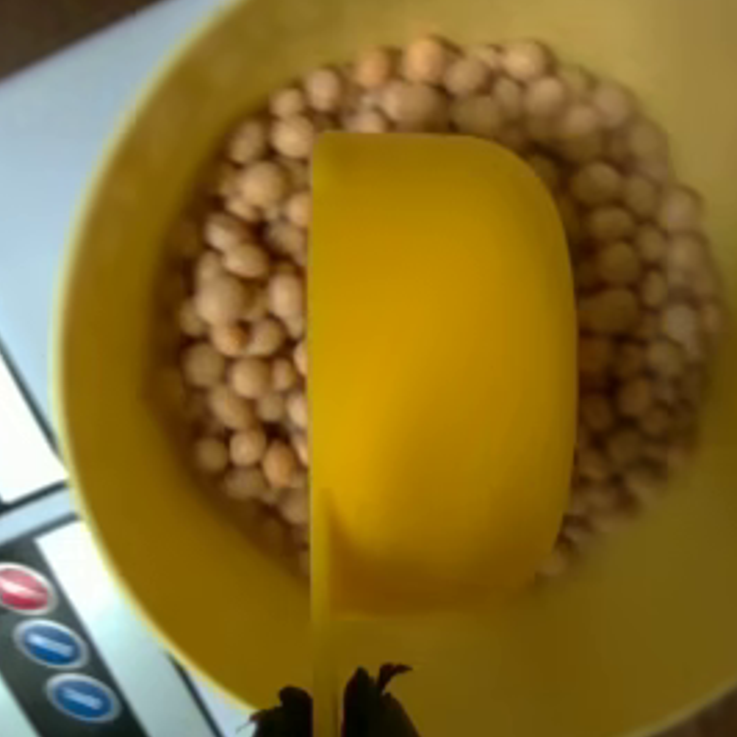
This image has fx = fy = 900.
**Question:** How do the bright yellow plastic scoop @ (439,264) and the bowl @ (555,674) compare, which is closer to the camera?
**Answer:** The bright yellow plastic scoop

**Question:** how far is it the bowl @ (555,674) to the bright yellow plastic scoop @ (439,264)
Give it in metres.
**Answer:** 0.083 m

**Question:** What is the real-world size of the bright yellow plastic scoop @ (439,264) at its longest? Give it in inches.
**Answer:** 2.1 in

